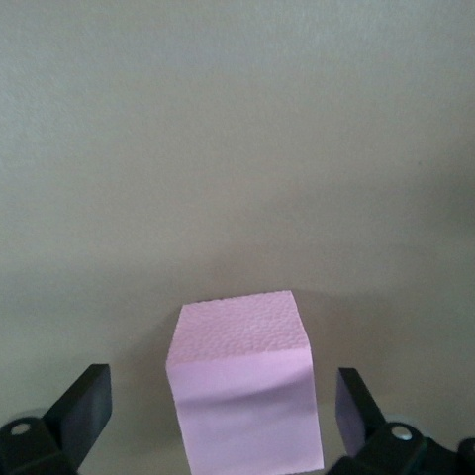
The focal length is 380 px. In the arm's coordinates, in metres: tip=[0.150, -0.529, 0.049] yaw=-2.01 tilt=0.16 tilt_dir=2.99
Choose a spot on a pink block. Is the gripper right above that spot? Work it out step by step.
Pink block: pixel (239, 366)
Where the gripper would land: (224, 386)
Error right in the image ≈ 0.007 m
Error up in the image ≈ 0.014 m
Image right, in the arm's axes = (cos(yaw), sin(yaw)) = (cos(-2.01), sin(-2.01)) = (-0.425, -0.905)
Image up, in the arm's axes = (-sin(yaw), cos(yaw)) = (0.905, -0.425)
Move = error right · image right + error up · image up = 0.007 · (-0.425, -0.905) + 0.014 · (0.905, -0.425) = (0.010, -0.012) m
Goal = tip + move = (0.150, -0.529) + (0.010, -0.012) = (0.160, -0.541) m
Distance to move = √(0.010² + (-0.012)²) = 0.016 m
Lined up (within 0.02 m)? 0.016 < 0.02, so yes
